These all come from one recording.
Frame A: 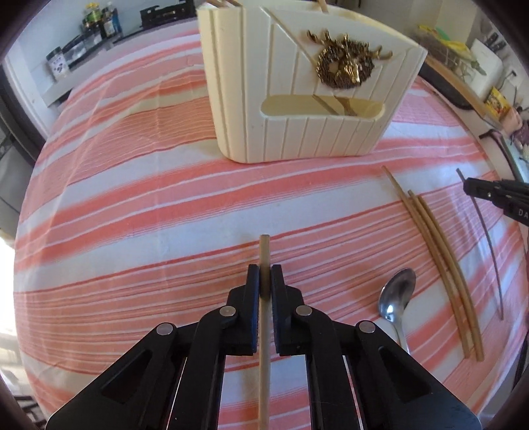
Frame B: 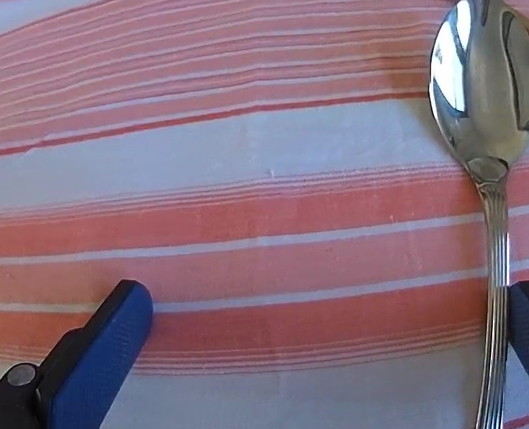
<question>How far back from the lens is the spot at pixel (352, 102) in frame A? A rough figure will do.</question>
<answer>12 cm</answer>
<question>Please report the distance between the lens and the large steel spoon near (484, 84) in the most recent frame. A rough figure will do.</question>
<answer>11 cm</answer>
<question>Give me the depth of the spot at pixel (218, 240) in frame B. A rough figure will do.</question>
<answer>12 cm</answer>
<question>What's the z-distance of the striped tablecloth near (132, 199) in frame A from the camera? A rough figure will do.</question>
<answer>15 cm</answer>
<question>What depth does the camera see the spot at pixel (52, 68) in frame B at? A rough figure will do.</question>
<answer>16 cm</answer>
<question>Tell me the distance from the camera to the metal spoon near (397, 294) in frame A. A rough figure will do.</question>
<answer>11 cm</answer>
